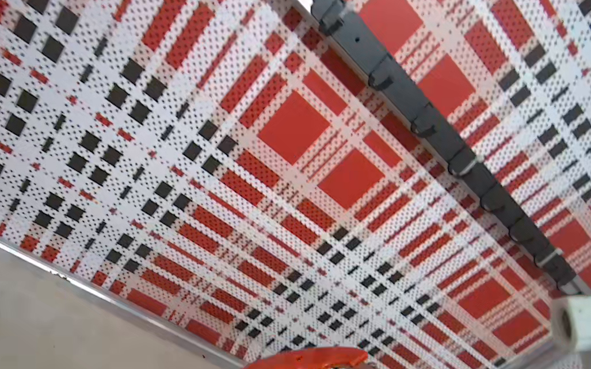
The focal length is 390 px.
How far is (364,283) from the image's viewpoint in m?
0.672

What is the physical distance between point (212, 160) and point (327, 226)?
0.666 feet

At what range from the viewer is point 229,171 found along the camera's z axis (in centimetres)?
52.7

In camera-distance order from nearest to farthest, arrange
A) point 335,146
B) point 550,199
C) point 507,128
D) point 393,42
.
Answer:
point 393,42 < point 335,146 < point 507,128 < point 550,199

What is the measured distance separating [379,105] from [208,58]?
221 millimetres

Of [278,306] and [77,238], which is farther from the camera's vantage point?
[278,306]

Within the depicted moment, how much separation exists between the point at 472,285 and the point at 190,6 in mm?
612

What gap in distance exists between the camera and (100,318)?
1.558ft

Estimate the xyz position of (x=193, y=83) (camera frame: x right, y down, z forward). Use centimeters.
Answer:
(-12.3, -11.1, 46.4)

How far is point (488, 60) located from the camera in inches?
21.07

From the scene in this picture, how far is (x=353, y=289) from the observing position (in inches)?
26.57

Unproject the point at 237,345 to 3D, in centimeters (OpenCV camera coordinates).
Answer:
(-10.4, 27.4, 67.3)

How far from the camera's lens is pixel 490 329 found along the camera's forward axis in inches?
30.54

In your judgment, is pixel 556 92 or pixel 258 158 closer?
pixel 258 158

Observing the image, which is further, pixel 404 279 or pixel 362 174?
pixel 404 279

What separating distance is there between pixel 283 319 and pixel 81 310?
1.139 ft

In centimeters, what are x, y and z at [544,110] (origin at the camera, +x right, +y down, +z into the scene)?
(31.6, -8.5, 58.4)

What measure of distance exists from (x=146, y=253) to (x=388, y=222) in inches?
14.61

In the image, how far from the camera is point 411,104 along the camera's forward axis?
49.1 cm

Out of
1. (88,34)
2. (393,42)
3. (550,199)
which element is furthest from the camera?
(550,199)

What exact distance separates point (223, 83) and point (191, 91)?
40mm

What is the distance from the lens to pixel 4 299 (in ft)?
1.274

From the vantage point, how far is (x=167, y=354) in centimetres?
52.0
